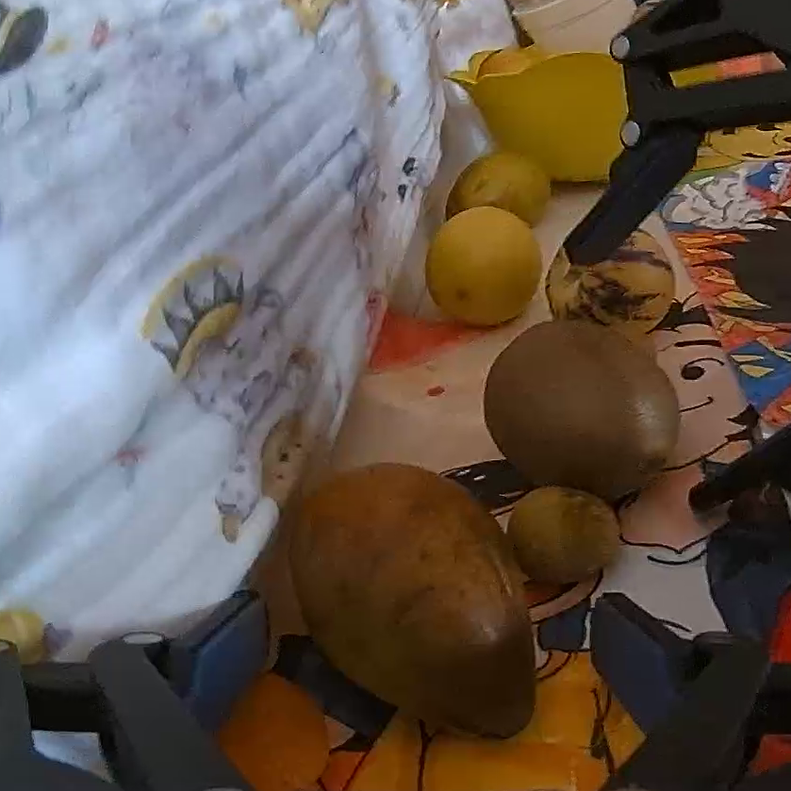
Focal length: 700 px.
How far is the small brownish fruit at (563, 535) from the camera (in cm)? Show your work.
Real size ≈ 2.5 cm
Endpoints: (563, 487), (563, 584)
Apparent size = 584 - 487 = 97 px
Depth = focal length × real size / apparent size = 700 × 2.5 / 97 = 18.0 cm
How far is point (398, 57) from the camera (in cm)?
32.2
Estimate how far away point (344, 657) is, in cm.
14.0
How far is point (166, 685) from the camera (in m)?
0.083
